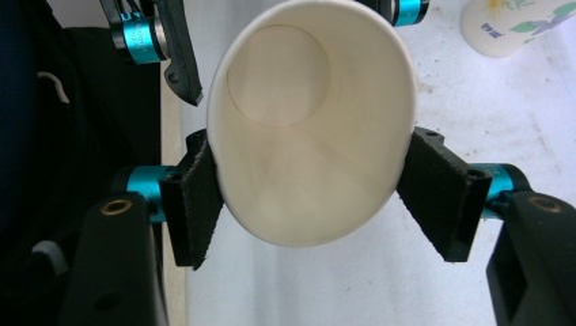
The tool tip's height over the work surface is 3.2in.
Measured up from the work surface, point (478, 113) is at 0.0in.
